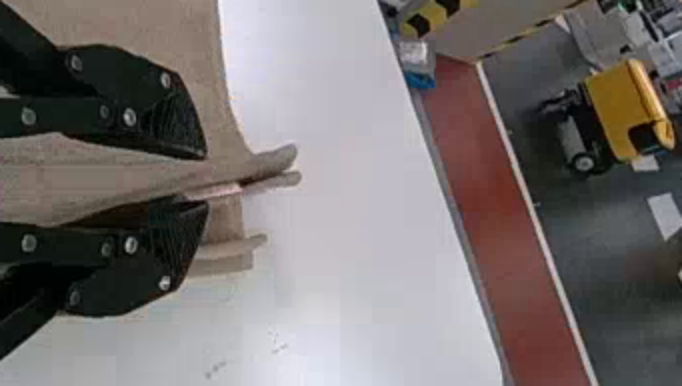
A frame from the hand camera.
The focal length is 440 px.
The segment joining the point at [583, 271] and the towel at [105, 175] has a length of 348.7 centimetres.
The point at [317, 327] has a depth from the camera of 33.3 centimetres.
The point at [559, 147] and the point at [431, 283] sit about 375.9 centimetres from each other.
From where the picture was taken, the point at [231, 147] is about 31.6 centimetres away.
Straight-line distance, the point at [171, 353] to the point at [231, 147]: 14.0 centimetres.
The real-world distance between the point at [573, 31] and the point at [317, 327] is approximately 655.2 centimetres.
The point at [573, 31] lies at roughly 562.0 centimetres from the camera.
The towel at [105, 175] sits 24.8 centimetres from the camera.
